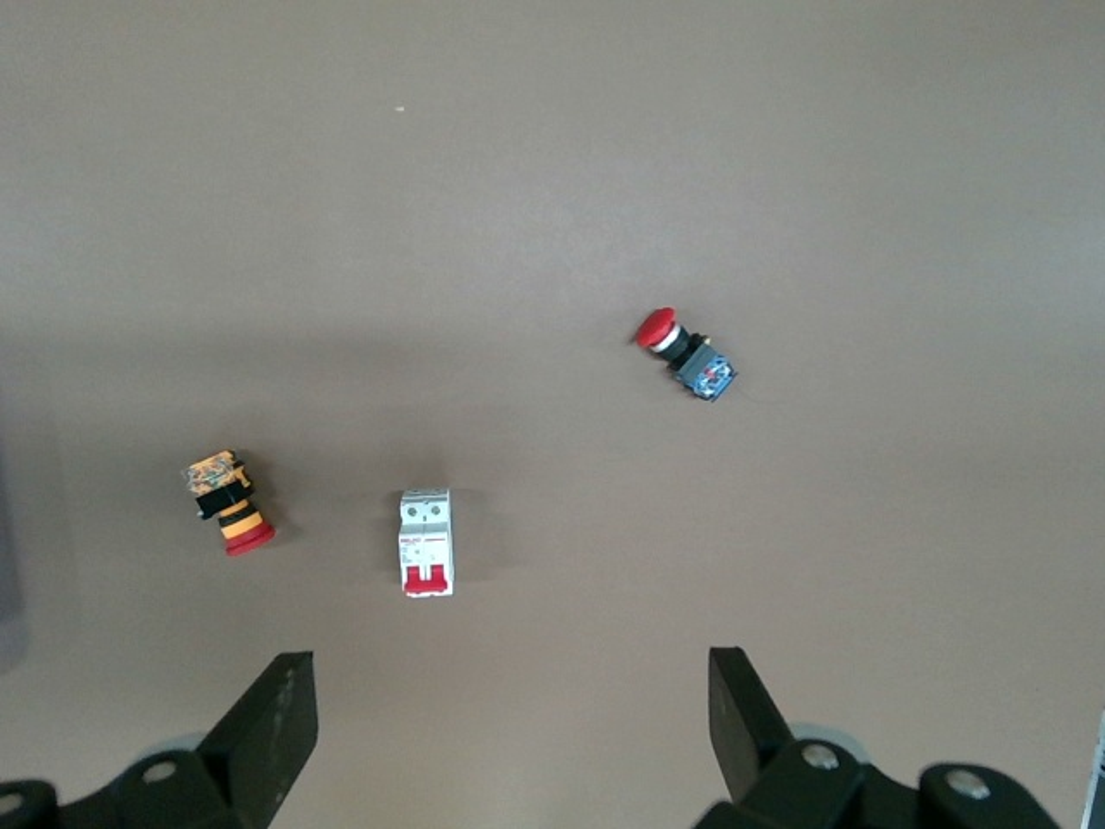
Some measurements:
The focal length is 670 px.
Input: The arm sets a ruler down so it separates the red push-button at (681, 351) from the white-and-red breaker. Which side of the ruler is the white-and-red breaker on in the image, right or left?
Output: left
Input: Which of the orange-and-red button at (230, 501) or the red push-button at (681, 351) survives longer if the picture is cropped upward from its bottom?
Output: the red push-button
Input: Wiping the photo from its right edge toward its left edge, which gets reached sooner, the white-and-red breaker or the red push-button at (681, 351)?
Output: the red push-button
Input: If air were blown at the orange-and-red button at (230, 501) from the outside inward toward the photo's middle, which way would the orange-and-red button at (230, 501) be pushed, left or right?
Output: right
